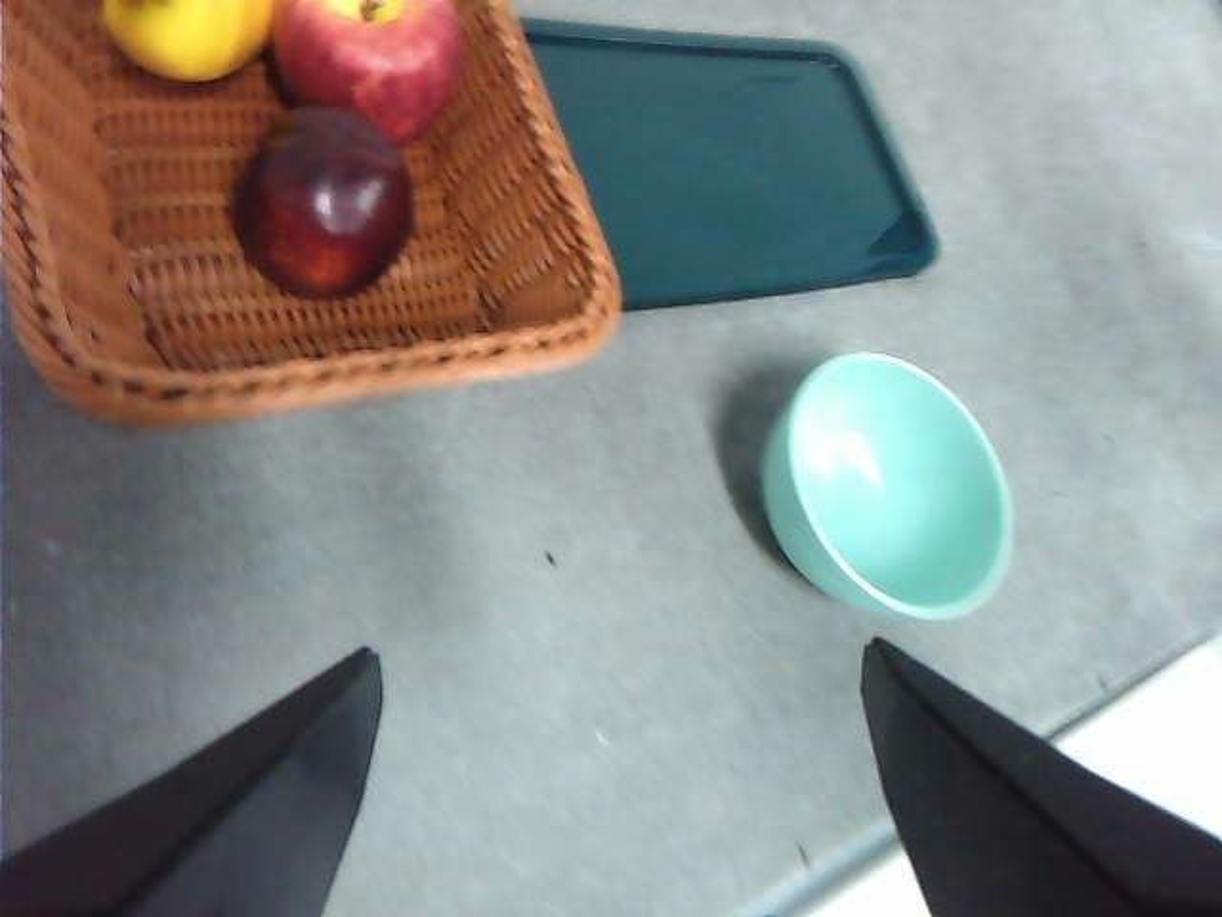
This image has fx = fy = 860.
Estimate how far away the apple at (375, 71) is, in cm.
32.0
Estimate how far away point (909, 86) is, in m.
0.589
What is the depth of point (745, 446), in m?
0.421
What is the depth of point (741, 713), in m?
0.369
